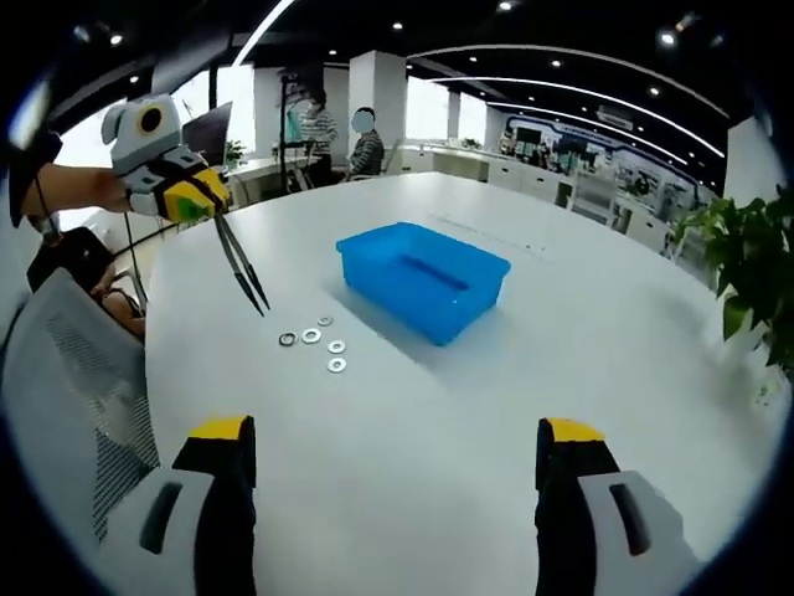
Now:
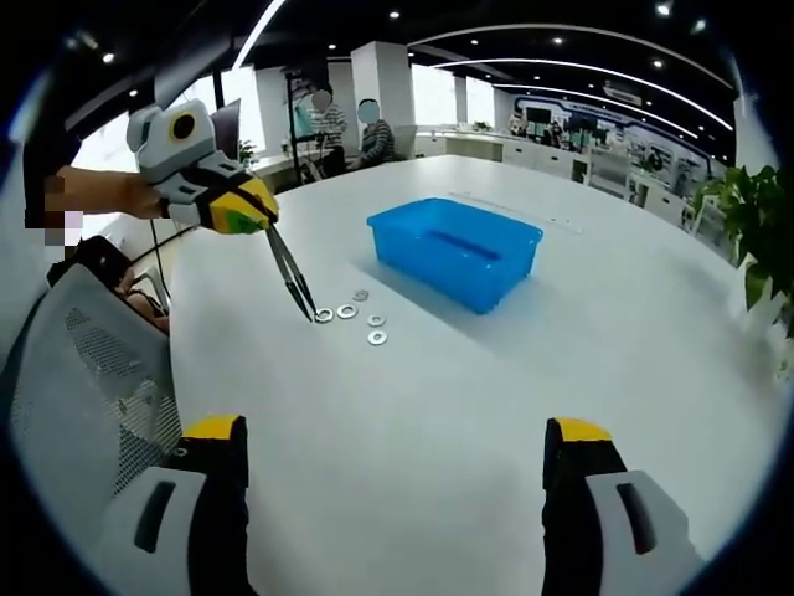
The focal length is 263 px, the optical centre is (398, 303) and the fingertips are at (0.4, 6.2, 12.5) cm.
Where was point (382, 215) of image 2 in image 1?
[353, 239]
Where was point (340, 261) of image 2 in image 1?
[309, 283]
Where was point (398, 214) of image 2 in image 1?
[369, 238]
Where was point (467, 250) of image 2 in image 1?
[435, 278]
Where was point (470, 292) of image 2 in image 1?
[431, 324]
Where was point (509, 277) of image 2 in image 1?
[473, 309]
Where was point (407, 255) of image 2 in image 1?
[373, 283]
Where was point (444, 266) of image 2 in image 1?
[407, 297]
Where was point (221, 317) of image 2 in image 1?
[194, 327]
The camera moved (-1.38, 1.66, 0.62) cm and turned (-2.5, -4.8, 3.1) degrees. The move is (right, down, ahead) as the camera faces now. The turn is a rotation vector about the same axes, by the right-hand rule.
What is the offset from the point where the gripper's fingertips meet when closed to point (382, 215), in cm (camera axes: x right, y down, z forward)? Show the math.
Match in image 1: (353, 239)
Lens distortion: too large to triangulate
Estimated depth ≈ 29.8 cm
Right of the camera ≈ -1.8 cm
Down from the camera ≈ -10.4 cm
From the fingertips = (right, down, depth) - fingertips = (-1.8, -10.4, 29.8) - (0.4, 6.2, 12.5) = (-2.2, -16.6, 17.3) cm
Between the fingers? no
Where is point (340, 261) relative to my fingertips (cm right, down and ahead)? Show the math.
Match in image 1: (309, 283)
Lens distortion: too large to triangulate
Estimated depth ≈ 32.1 cm
Right of the camera ≈ -7.2 cm
Down from the camera ≈ -5.3 cm
From the fingertips = (right, down, depth) - fingertips = (-7.2, -5.3, 32.1) - (0.4, 6.2, 12.5) = (-7.6, -11.5, 19.6) cm
Between the fingers? no
